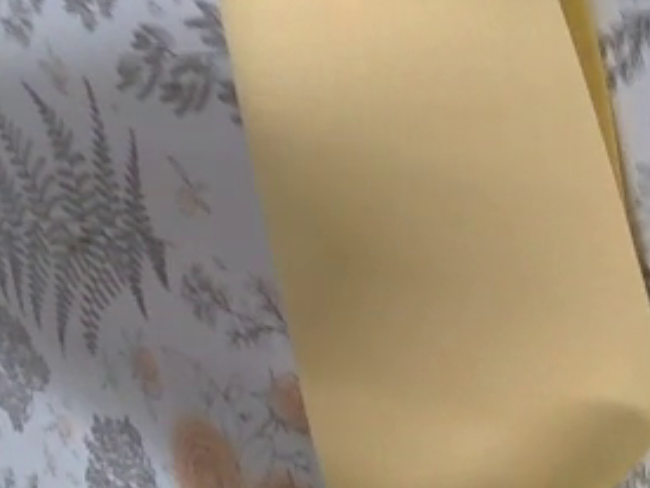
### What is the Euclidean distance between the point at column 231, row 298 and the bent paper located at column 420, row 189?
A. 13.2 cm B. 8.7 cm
B.

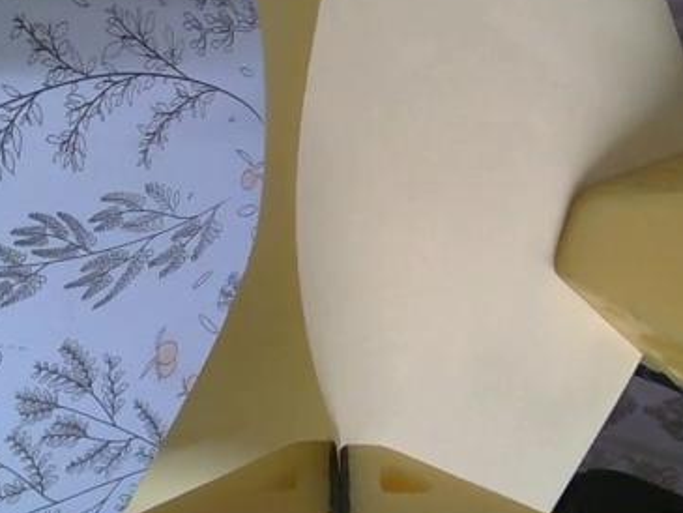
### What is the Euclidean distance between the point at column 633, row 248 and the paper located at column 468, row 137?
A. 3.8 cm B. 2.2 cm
A.

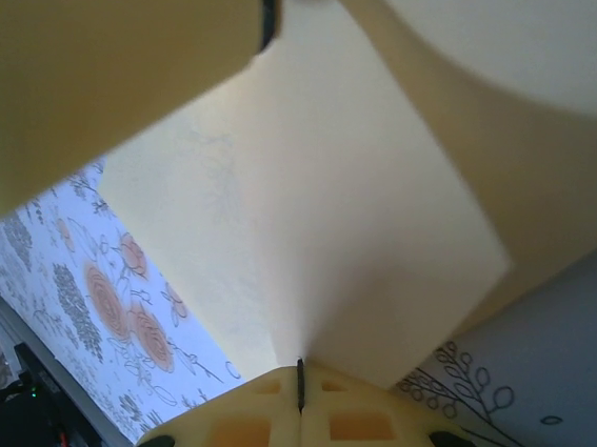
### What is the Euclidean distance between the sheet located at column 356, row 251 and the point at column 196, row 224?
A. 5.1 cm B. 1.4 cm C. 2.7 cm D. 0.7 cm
A.

